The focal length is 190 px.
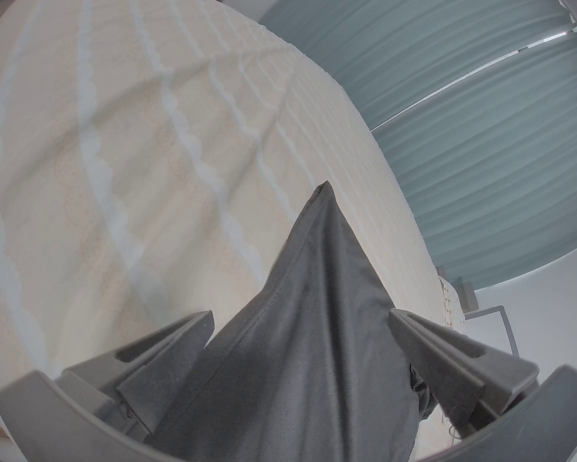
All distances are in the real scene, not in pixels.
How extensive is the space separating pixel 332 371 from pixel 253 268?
125 millimetres

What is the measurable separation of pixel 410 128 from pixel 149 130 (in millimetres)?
1561

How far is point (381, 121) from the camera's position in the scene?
1204 millimetres

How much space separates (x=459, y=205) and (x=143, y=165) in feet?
5.689

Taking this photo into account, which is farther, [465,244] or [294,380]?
[465,244]

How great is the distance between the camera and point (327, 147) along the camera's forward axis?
1.149ft

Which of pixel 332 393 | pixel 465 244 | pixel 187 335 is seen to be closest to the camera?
pixel 187 335

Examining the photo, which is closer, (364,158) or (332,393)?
(332,393)

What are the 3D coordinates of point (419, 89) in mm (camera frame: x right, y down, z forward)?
(921, -1000, 955)

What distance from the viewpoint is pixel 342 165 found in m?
0.376

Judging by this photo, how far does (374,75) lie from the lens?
3.527ft

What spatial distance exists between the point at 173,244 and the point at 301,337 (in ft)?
0.395

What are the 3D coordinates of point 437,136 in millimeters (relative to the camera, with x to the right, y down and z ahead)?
(1062, -669, 1035)

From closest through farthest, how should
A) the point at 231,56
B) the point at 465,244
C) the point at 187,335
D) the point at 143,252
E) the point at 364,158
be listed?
the point at 187,335
the point at 143,252
the point at 231,56
the point at 364,158
the point at 465,244

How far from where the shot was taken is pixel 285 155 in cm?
23.1

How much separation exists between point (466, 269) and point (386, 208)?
1517mm

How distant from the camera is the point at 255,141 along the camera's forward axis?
0.642 ft

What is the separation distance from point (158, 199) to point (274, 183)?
0.383 feet

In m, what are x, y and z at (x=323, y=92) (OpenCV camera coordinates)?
(0.113, -0.465, 0.539)

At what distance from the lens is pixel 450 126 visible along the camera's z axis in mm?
949

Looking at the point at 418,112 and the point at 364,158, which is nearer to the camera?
the point at 364,158

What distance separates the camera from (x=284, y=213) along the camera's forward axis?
19.4 cm

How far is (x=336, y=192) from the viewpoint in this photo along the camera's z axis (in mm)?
303
